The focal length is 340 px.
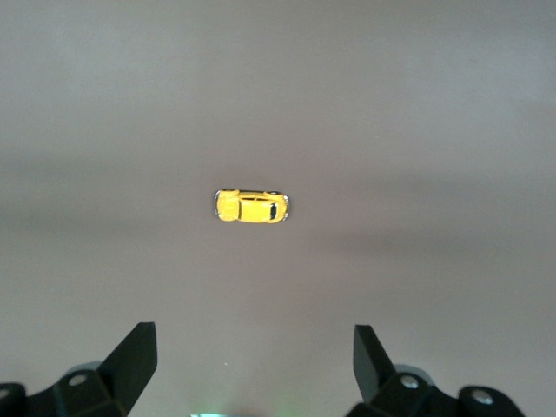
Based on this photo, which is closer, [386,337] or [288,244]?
[288,244]

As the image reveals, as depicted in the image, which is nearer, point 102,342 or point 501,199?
point 501,199

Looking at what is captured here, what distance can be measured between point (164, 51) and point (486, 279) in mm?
622

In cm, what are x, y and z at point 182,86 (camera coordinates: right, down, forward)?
(-13.9, -17.5, 47.5)

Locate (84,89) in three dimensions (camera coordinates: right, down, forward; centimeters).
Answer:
(-27.9, -17.2, 47.5)

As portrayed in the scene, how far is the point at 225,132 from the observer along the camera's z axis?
495 mm

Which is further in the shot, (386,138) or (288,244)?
(288,244)

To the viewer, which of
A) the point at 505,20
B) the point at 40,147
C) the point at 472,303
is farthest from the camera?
the point at 472,303

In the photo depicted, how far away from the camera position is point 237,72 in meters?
0.470

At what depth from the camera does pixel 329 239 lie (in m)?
0.546

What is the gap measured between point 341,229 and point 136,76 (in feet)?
1.246

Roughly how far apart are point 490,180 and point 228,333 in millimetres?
502

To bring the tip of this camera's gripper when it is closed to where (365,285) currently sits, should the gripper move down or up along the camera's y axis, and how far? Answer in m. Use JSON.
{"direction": "down", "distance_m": 0.068}

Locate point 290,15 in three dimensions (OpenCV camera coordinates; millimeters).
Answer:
(14, -262, 449)

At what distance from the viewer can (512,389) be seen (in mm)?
638

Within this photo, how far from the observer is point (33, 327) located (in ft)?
1.946

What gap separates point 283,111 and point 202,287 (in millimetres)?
319

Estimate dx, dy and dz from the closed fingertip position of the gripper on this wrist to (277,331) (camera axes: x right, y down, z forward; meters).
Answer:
(0.006, 0.157, 0.434)

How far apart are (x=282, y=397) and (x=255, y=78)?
0.574 metres

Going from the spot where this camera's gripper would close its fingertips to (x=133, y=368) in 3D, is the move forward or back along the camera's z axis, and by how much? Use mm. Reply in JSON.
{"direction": "back", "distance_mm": 37}

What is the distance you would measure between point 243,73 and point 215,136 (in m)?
0.099

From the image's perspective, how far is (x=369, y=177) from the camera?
51.6 cm

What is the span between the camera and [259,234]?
543 millimetres

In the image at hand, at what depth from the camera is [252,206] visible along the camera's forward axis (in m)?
0.493

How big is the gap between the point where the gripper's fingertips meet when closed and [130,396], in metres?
0.061

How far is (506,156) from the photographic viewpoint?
0.506 meters

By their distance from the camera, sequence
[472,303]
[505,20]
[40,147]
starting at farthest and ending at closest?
[472,303] > [40,147] > [505,20]
